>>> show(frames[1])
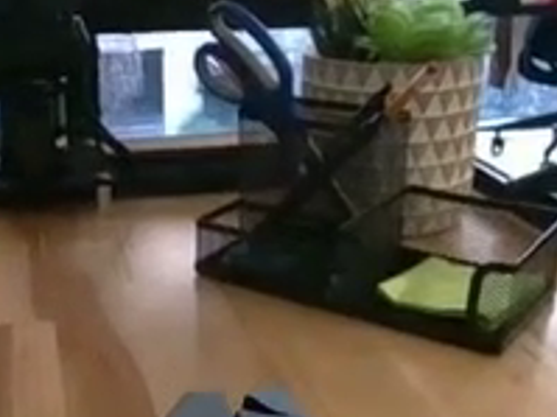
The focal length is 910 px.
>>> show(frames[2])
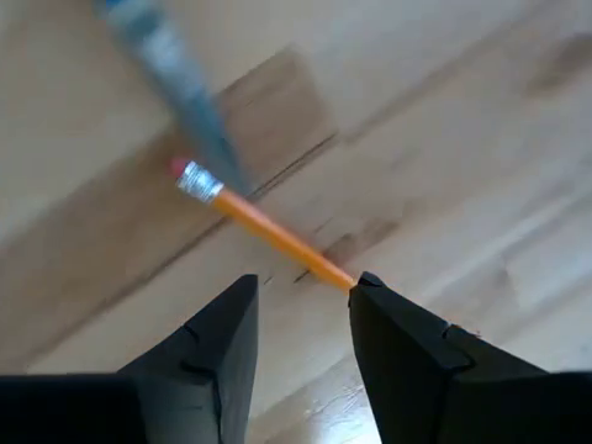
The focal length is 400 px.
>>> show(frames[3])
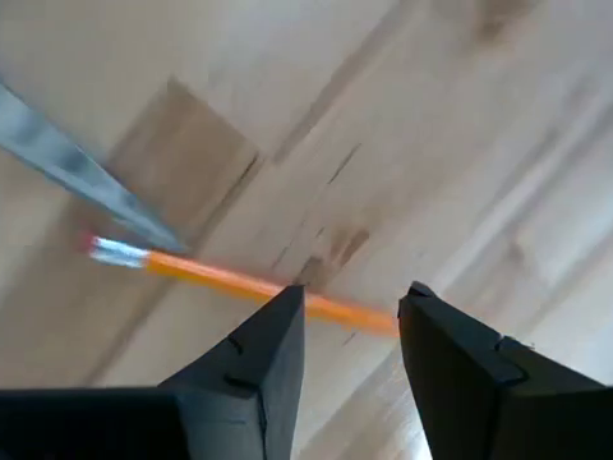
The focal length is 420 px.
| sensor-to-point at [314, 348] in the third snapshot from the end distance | 51.2 centimeters |
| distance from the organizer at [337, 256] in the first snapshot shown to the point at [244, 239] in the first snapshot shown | 6.4 centimeters |
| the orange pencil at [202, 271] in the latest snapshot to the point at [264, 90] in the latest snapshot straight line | 6.4 centimeters |
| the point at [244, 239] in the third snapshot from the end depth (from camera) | 61.2 centimeters |
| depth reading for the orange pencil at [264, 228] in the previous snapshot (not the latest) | 15.4 centimeters |
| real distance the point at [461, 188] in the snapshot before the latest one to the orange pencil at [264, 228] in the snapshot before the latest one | 8.7 centimeters |
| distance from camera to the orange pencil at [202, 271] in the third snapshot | 14.5 centimeters |
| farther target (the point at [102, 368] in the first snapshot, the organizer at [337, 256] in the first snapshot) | The organizer at [337, 256] in the first snapshot |
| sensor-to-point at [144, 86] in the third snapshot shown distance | 12.6 centimeters |
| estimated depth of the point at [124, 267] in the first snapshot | 61.1 centimeters |
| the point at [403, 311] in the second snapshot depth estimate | 8.3 centimeters |
